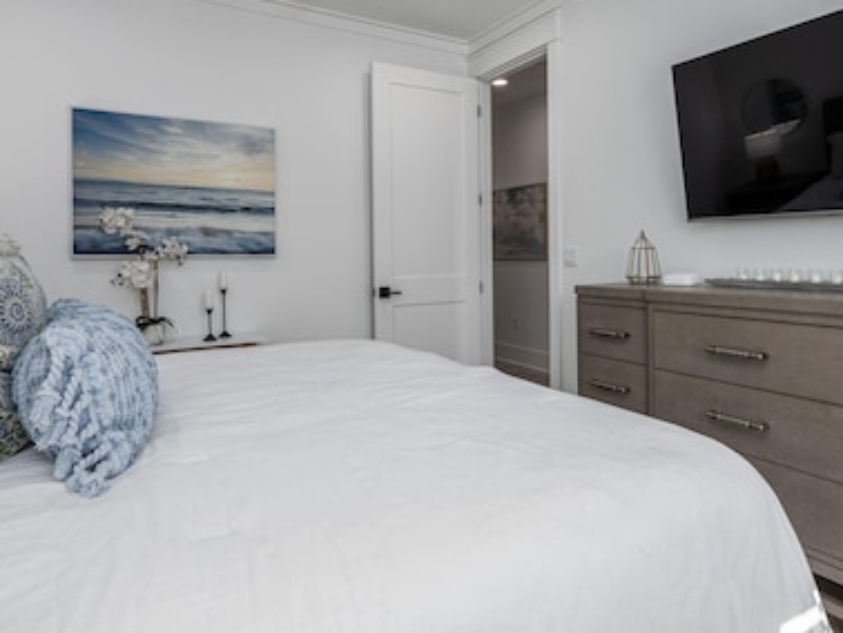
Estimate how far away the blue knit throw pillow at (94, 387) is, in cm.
101.2
